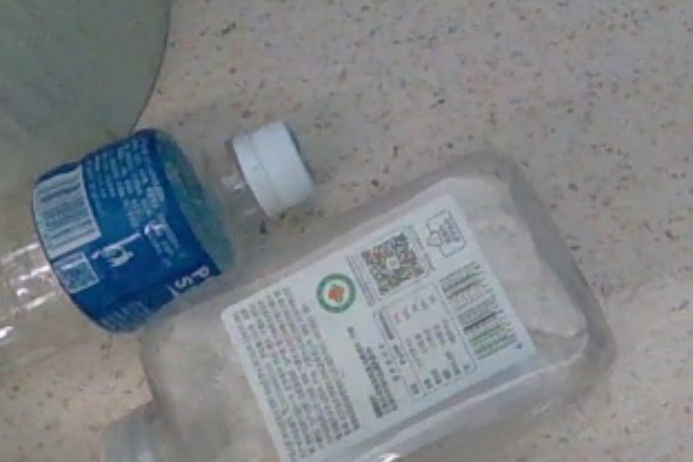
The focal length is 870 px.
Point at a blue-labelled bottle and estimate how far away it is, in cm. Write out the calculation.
Pixel: (118, 232)
Edge pixels: (35, 185), (108, 330)
Span in the image = sqrt((108 - 35)^2 + (330 - 185)^2) = 162 px
Physical span ≈ 5.4 cm
Distance = focal length * physical span / span in the image = 870 * 5.4 / 162 = 29.0 cm
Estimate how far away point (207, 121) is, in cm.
36.4
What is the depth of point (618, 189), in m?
0.331
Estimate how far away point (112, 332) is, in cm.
30.5
